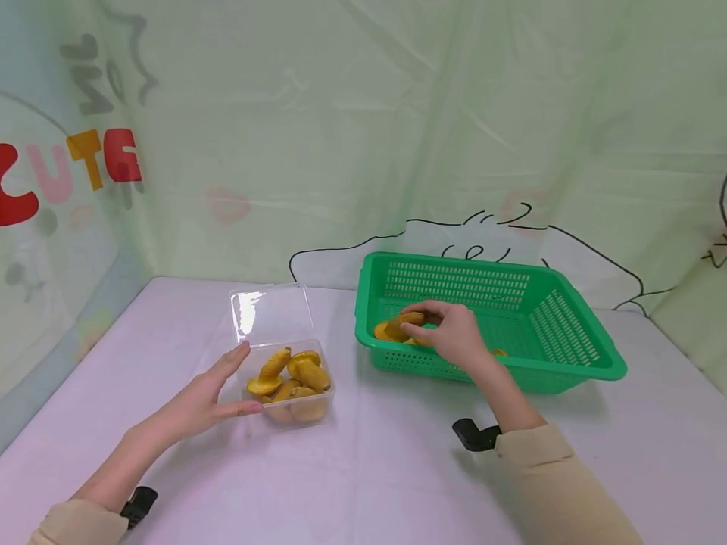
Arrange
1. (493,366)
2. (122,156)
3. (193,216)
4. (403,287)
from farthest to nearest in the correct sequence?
(403,287)
(193,216)
(122,156)
(493,366)

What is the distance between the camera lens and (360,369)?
0.597 m

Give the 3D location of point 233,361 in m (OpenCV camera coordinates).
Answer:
(-0.168, 0.128, 0.449)

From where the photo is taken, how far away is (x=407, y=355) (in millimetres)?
542

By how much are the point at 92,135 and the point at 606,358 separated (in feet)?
2.688

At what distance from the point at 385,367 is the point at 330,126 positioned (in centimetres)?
41.3

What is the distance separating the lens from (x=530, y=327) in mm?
709

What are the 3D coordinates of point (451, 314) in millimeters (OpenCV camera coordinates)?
(105, 57, 469)

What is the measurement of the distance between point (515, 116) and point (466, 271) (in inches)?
11.94

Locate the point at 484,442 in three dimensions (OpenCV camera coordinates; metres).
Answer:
(0.131, 0.209, 0.427)

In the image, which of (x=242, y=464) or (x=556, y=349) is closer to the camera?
(x=242, y=464)

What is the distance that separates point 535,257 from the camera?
0.734m

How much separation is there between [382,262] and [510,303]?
0.262m

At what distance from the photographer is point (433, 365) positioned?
553 mm

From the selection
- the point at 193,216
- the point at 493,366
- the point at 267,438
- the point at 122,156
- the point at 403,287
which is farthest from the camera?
the point at 403,287

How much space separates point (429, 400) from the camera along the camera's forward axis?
561mm

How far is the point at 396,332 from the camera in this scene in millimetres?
542

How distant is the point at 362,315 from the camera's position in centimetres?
55.3

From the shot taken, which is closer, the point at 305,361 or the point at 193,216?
the point at 305,361

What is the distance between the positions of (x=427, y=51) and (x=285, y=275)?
1.585ft

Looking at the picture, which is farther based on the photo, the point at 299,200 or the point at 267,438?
the point at 299,200

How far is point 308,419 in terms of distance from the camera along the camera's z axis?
495mm

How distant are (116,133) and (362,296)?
0.506 metres
